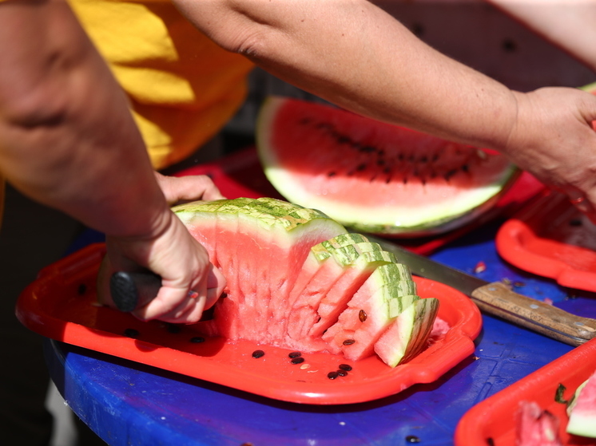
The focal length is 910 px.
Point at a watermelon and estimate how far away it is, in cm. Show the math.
Location: (376, 171)
Edges: (256, 140), (496, 199)
Span in the image = sqrt((496 - 256)^2 + (199 - 140)^2) = 247 px
Physical span: about 30.5 cm
Distance from the camera = focal length * physical span / span in the image = 910 * 30.5 / 247 = 112.4 cm
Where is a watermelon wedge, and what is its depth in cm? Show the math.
Location: (307, 282)
Edges: (175, 212), (427, 337)
Span in the image = sqrt((427 - 175)^2 + (337 - 212)^2) = 281 px
Physical span: about 25.3 cm
Distance from the camera = focal length * physical span / span in the image = 910 * 25.3 / 281 = 81.9 cm
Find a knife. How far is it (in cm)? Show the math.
Location: (133, 289)
Edges: (112, 294), (160, 282)
Span in the image = sqrt((160 - 112)^2 + (294 - 282)^2) = 49 px
Physical span: about 4.0 cm
Distance from the camera = focal length * physical span / span in the image = 910 * 4.0 / 49 = 74.3 cm
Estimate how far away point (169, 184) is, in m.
0.92
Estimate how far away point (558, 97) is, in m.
0.93
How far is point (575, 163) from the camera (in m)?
0.93
